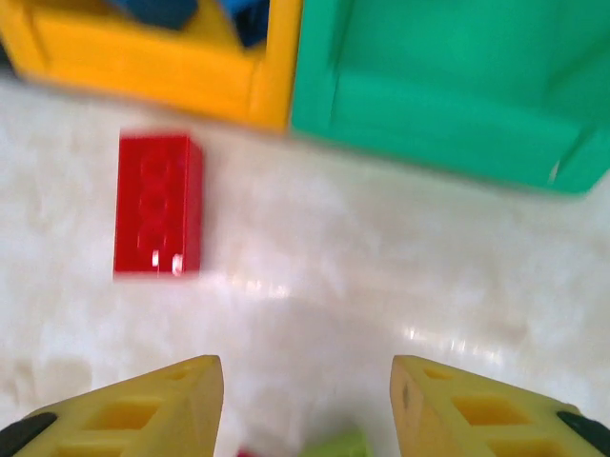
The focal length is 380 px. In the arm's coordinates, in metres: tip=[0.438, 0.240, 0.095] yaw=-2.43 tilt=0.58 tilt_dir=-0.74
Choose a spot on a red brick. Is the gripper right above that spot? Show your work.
Red brick: at (157, 202)
Where the gripper would land: (319, 330)
Gap right in the picture ≈ -0.069 m
Gap up in the picture ≈ 0.057 m
Picture right, in the arm's axes = (cos(yaw), sin(yaw)) = (cos(-2.43), sin(-2.43)) = (-0.757, -0.653)
Picture up, in the arm's axes = (-sin(yaw), cos(yaw)) = (0.653, -0.757)
Move = gap right * picture right + gap up * picture up = -0.069 * (-0.757, -0.653) + 0.057 * (0.653, -0.757) = (0.089, 0.002) m
Goal = tip + move = (0.438, 0.240) + (0.089, 0.002) = (0.527, 0.242) m
Distance to move = sqrt(0.089^2 + 0.002^2) = 0.089 m
Lined up (within 0.02 m)? 0.089 >= 0.02, so no
